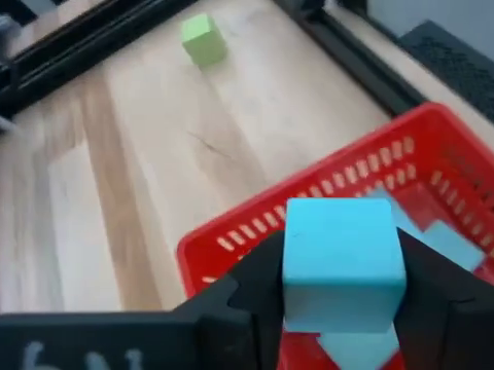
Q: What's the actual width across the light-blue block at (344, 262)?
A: around 0.029 m
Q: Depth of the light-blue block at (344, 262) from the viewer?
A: around 0.081 m
